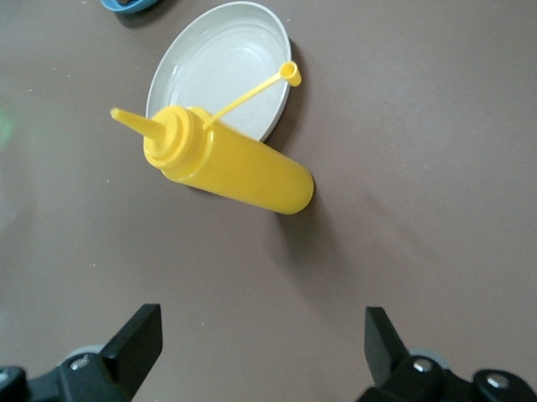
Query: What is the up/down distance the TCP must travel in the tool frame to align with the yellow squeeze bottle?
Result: up 0.076 m
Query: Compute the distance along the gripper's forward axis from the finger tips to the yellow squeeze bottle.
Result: ~0.039 m
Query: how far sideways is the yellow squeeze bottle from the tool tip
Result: left 0.039 m
